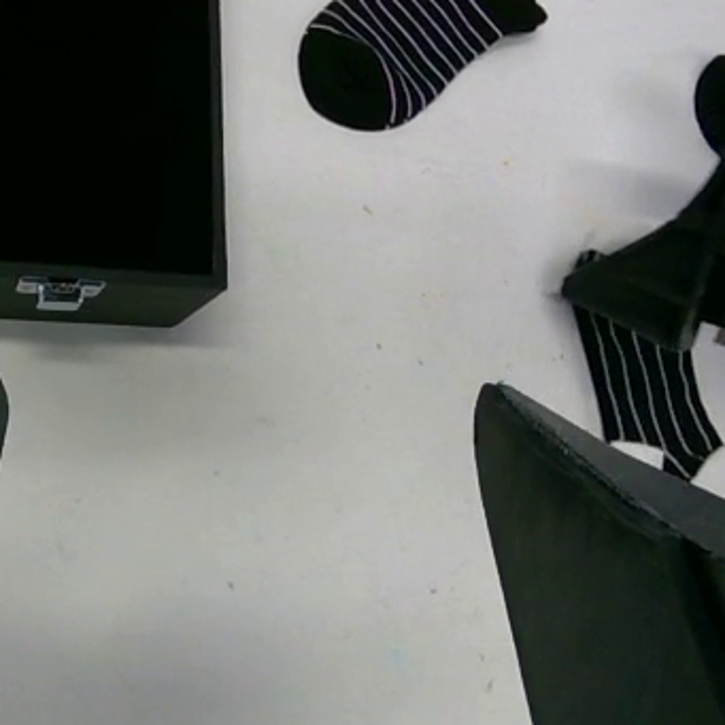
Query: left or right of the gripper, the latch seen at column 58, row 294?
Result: left
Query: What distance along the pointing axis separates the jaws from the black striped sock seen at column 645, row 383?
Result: about 203 mm
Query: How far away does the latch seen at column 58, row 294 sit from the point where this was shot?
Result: about 309 mm
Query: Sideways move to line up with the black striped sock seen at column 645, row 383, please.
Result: 231 mm to the right
